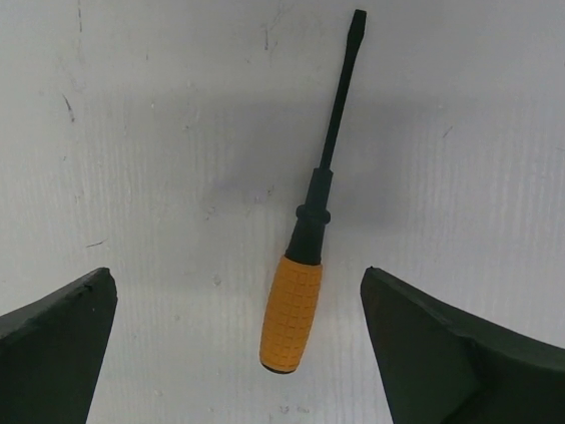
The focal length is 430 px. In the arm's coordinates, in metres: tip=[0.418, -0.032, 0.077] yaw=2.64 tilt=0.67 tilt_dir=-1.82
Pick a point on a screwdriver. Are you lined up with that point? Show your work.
Screwdriver: at (299, 281)
Going straight down, the gripper lands at: (262, 228)
Error right in the image ≈ 0.019 m
Error up in the image ≈ -0.017 m
Image right, in the arm's axes = (cos(yaw), sin(yaw)) = (cos(2.64), sin(2.64)) = (-0.877, 0.481)
Image up, in the arm's axes = (-sin(yaw), cos(yaw)) = (-0.481, -0.877)
Move = error right * image right + error up * image up = 0.019 * (-0.877, 0.481) + (-0.017) * (-0.481, -0.877) = (-0.008, 0.024) m
New position = tip + move = (0.418, -0.032) + (-0.008, 0.024) = (0.410, -0.008) m
Distance to move = sqrt((-0.008)^2 + 0.024^2) = 0.025 m
Lined up (within 0.02 m)? 0.025 >= 0.02, so no
